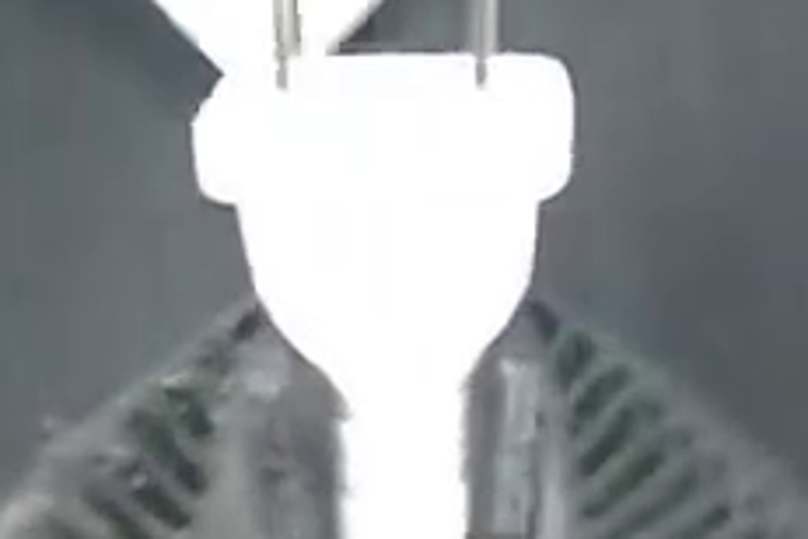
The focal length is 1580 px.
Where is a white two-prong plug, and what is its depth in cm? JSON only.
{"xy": [390, 180], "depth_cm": 11.2}
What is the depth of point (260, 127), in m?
0.113
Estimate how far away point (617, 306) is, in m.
0.202
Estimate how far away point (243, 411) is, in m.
0.111
